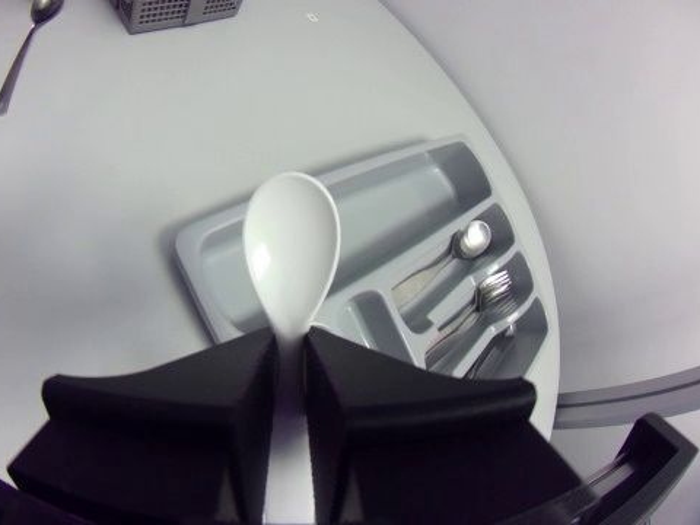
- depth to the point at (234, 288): 0.231 metres
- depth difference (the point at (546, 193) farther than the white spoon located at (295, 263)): 0.466 metres
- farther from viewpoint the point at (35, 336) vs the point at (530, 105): The point at (530, 105)
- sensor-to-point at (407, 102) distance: 0.437 metres
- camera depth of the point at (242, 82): 0.288 metres
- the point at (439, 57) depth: 0.563 metres
